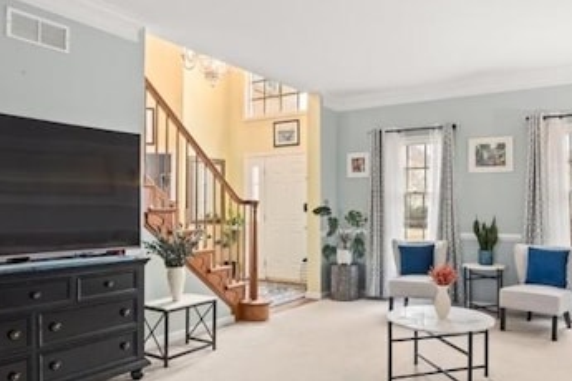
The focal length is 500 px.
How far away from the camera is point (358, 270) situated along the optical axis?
6626 mm

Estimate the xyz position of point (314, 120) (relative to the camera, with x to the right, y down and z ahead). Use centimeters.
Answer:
(41, -95, 680)

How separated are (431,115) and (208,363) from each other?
4.09m

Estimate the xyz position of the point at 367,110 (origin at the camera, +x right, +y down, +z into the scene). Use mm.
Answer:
(1143, -1104, 6855)

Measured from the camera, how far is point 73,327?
3.35 metres

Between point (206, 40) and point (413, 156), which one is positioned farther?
point (413, 156)

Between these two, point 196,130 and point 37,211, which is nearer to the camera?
point 37,211

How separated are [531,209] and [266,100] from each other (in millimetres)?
4801

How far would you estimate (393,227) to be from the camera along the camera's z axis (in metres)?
6.49

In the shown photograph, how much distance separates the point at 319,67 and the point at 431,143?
1828 millimetres

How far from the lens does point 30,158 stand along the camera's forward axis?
3.30 metres

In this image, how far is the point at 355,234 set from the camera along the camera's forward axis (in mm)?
6744

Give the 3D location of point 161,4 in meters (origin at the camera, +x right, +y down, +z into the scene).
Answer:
(-0.90, -1.39, 3.94)

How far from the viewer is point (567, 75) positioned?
523cm

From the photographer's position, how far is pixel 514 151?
5602mm

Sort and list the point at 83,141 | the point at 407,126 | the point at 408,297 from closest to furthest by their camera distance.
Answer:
the point at 83,141 < the point at 408,297 < the point at 407,126

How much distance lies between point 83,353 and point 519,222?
15.0 feet

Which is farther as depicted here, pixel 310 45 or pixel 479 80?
pixel 479 80

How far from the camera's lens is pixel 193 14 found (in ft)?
13.4

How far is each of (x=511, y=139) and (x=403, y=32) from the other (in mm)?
2219

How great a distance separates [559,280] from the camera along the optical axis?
4691 millimetres

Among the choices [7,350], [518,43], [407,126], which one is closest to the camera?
[7,350]

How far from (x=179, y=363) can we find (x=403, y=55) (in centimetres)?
353
